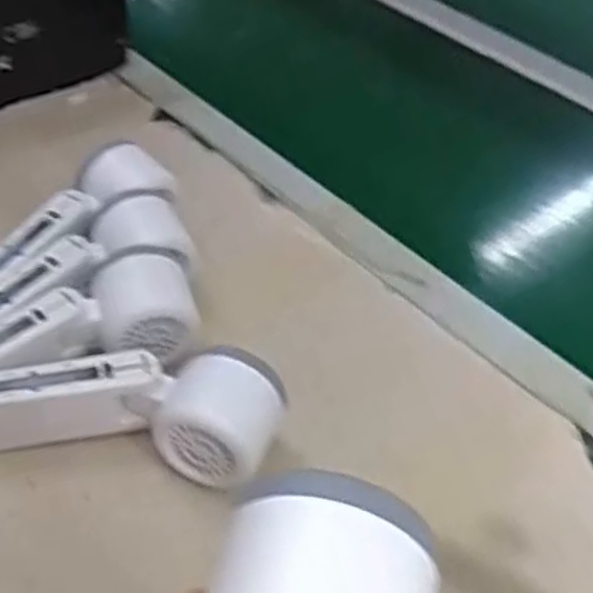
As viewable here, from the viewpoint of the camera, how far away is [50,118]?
629 millimetres

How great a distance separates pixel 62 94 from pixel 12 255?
0.749ft

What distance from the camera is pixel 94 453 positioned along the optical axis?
43.7 centimetres

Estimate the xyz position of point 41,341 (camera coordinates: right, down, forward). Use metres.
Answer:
(-0.139, 0.025, 0.436)

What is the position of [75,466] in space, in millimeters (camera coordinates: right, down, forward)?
(-118, 91, 430)

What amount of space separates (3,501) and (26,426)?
4.2 centimetres

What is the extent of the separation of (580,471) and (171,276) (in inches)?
9.87

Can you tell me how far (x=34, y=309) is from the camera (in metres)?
0.445

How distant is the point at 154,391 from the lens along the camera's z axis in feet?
1.411

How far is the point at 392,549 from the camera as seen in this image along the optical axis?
8.51 inches

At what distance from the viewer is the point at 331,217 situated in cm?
60.8

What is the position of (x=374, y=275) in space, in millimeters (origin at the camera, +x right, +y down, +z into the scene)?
(51, -15, 572)

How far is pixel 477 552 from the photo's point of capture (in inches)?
17.23

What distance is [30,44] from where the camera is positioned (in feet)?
1.969

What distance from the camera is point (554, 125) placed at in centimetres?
132.4

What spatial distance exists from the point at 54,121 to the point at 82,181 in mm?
138

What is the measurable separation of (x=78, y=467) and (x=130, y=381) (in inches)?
2.16
